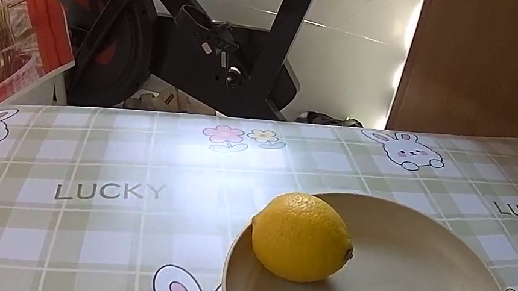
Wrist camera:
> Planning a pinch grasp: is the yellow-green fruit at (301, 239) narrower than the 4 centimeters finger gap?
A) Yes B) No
B
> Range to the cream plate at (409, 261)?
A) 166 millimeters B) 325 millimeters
B
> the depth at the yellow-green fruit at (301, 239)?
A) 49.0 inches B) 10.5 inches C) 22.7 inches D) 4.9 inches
B
